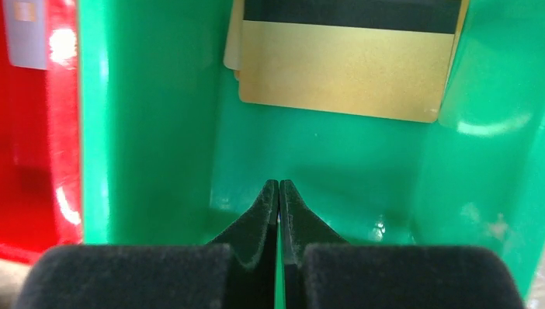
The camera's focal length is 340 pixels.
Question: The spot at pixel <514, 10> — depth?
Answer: 3.6 inches

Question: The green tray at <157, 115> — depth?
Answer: 4.3 inches

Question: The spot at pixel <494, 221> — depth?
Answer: 3.3 inches

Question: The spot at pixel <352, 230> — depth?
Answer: 6.4 inches

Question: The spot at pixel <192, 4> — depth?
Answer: 4.6 inches

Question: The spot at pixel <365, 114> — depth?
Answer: 5.6 inches

